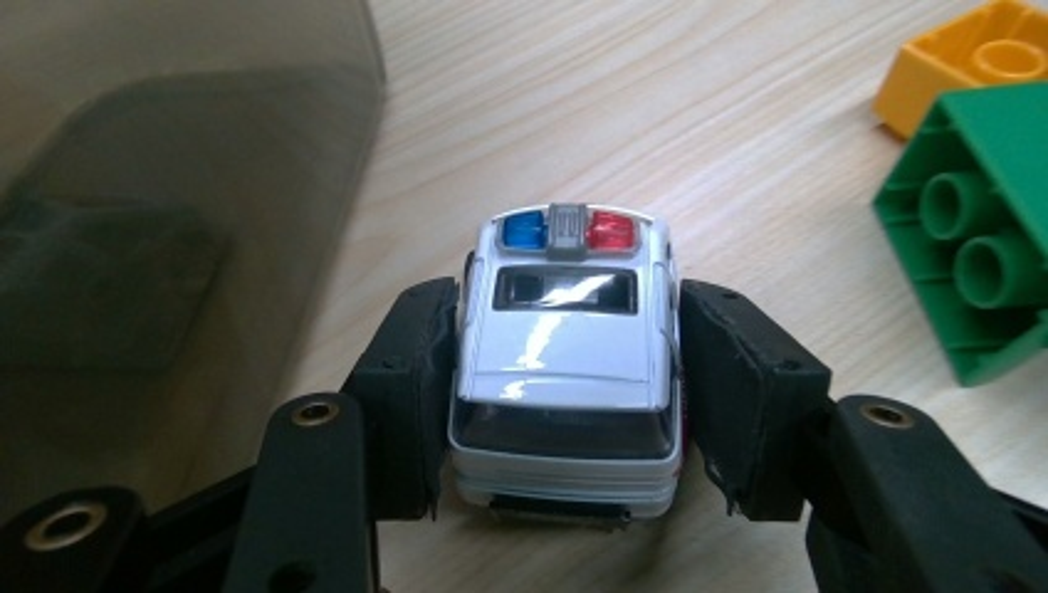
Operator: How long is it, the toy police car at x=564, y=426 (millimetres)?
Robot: It's about 49 mm long.
